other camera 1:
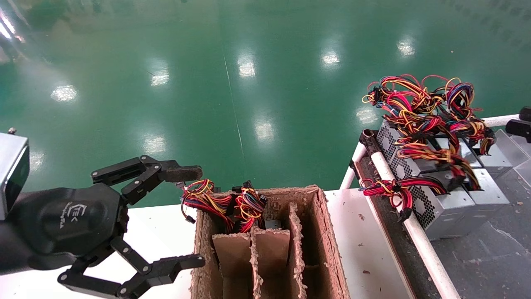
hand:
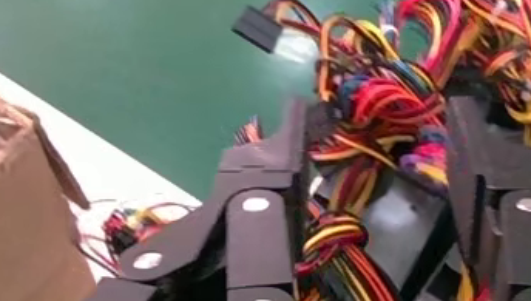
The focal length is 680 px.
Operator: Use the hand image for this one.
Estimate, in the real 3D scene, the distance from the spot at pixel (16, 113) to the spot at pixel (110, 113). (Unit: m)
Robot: 1.11 m
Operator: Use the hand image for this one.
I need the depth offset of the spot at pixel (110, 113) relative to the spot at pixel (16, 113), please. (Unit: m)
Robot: 1.09 m
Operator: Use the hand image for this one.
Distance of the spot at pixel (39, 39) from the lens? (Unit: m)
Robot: 1.72 m
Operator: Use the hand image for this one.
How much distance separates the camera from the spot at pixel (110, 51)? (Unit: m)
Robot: 1.68 m
